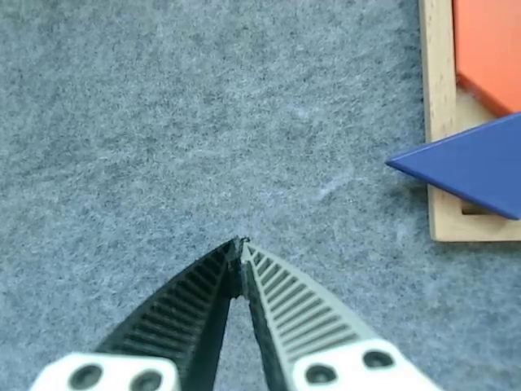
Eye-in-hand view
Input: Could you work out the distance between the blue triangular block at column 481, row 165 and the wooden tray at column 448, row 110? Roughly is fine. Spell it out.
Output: One inch
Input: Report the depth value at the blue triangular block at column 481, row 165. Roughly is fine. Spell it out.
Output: Five inches
